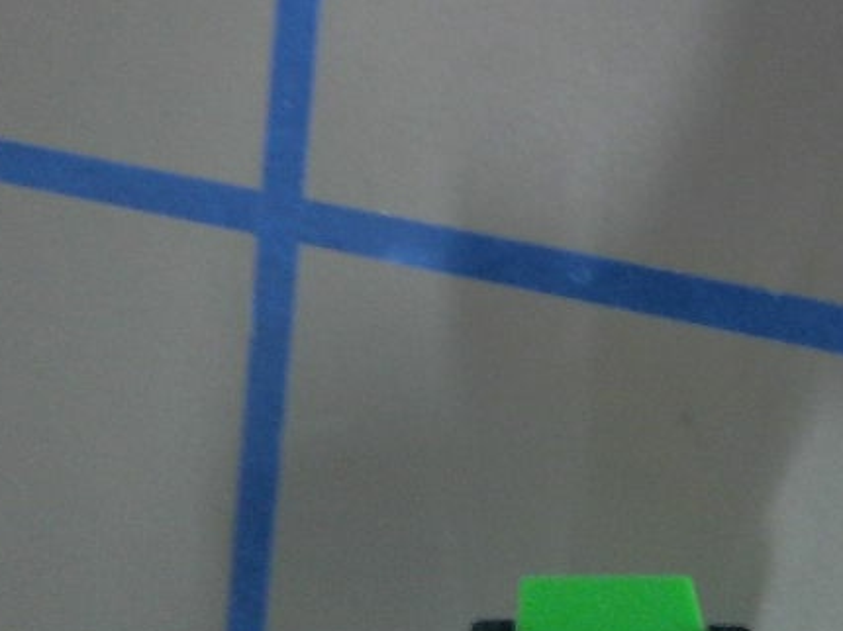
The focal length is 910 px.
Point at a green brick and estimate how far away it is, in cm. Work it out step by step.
Pixel: (608, 614)
Opposite edges: (516, 615), (700, 615)
Size in pixels = 700 - 516 = 184 px
Real size ≈ 3.0 cm
Depth = focal length · real size / size in pixels = 910 · 3.0 / 184 = 14.8 cm
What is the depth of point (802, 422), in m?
0.185
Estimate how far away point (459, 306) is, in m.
0.195
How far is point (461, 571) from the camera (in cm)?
20.5
